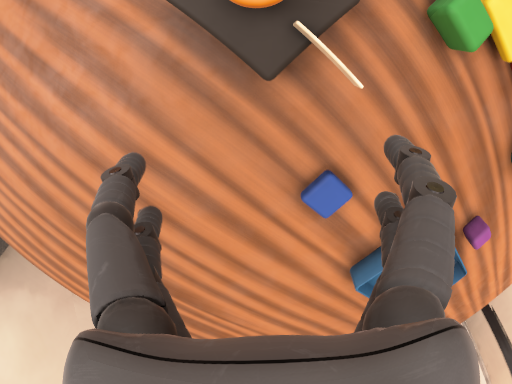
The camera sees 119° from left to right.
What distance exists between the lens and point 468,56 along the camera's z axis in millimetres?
195

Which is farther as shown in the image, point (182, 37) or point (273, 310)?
point (273, 310)

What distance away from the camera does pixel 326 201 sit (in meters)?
0.29

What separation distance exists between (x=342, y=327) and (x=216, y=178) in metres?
0.48

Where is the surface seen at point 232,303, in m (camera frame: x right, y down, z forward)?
(-0.045, 0.215, 0.442)

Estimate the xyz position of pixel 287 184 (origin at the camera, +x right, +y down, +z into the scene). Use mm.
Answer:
(38, -9, 299)

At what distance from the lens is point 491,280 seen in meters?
0.46

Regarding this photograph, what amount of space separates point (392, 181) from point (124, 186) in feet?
1.02

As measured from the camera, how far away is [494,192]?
0.30 m

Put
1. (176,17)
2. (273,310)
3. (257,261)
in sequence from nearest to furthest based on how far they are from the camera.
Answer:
(176,17)
(257,261)
(273,310)

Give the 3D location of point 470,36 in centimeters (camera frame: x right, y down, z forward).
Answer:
(21.6, -15.6, 14.5)

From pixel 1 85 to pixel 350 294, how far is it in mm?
716

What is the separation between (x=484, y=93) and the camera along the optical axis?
0.22 m

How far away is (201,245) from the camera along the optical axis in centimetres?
35.7

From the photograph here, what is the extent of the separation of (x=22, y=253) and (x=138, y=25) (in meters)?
0.61

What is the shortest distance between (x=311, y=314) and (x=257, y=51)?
1.593 ft

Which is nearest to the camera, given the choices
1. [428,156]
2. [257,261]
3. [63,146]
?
[428,156]

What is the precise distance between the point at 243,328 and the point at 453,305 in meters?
0.61

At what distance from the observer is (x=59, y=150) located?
27.2 cm

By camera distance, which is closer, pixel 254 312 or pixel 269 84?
pixel 269 84

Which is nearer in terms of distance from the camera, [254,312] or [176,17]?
[176,17]

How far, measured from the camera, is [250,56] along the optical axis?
0.17 m

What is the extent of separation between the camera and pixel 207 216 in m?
0.33
